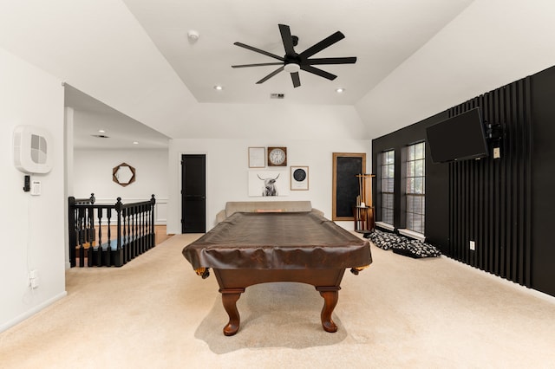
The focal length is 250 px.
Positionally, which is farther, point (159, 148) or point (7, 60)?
point (159, 148)

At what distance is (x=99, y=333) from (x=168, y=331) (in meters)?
0.54

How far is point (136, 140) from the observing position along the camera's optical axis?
21.4 feet

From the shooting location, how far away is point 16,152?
214cm

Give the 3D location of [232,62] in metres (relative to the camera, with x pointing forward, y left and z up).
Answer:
(3.70, 0.66, 1.79)

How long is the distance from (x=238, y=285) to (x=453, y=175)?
147 inches

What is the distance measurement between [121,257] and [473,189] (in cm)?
517

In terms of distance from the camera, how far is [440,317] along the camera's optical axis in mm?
2246

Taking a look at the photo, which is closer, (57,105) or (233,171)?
(57,105)

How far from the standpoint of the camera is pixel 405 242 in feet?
14.8

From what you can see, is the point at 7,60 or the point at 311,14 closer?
the point at 7,60

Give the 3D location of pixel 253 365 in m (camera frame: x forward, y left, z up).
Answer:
(1.64, 0.16, -1.18)

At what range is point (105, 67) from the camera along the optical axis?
9.69ft

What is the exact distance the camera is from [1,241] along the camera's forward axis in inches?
80.7

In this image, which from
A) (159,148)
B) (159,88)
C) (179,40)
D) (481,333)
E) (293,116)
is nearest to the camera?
(481,333)

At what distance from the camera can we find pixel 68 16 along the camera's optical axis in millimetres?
2215

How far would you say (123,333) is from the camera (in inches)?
79.1

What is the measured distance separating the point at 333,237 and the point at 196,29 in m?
2.77

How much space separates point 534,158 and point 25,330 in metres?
5.08

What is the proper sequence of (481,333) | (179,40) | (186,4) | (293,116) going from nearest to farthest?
(481,333) → (186,4) → (179,40) → (293,116)

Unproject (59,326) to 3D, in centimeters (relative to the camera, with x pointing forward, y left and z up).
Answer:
(211, 182, -119)

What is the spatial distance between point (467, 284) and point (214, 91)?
493cm

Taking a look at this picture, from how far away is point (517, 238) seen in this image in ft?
9.50
